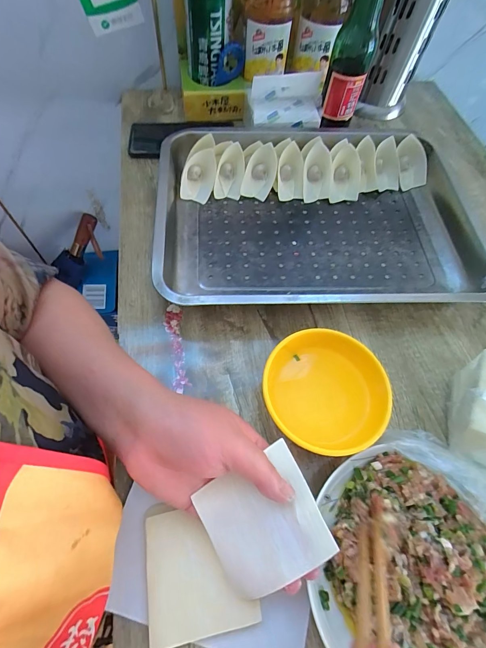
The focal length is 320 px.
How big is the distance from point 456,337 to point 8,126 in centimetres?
81.7

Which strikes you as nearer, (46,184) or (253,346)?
(253,346)

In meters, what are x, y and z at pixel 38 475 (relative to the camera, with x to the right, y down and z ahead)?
(-0.115, 0.085, 0.172)

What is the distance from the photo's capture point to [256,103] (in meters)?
0.49

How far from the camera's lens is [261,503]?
23.4cm

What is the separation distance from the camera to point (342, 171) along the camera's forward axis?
468 mm

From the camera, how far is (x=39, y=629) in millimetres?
163

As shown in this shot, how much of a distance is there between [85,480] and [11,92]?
68.3 centimetres

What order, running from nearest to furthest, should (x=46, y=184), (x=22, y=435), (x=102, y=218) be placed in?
(x=22, y=435) → (x=46, y=184) → (x=102, y=218)

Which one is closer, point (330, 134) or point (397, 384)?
point (397, 384)

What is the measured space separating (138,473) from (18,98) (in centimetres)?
68.7

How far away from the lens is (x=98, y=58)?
525 mm

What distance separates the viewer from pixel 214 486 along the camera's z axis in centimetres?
23.6

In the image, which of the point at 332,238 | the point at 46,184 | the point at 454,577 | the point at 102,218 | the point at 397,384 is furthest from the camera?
the point at 102,218

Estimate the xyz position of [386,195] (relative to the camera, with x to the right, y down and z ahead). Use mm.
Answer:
(212, -190, 481)

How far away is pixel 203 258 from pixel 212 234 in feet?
0.15

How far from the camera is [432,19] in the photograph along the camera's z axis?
47.5cm

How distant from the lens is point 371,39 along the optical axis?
42.3 centimetres

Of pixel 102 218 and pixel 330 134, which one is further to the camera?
pixel 102 218

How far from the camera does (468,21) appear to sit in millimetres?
562

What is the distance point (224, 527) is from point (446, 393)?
26.7cm

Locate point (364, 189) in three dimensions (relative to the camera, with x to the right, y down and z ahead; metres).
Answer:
(0.178, -0.198, 0.477)

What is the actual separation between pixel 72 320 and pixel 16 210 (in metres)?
0.62
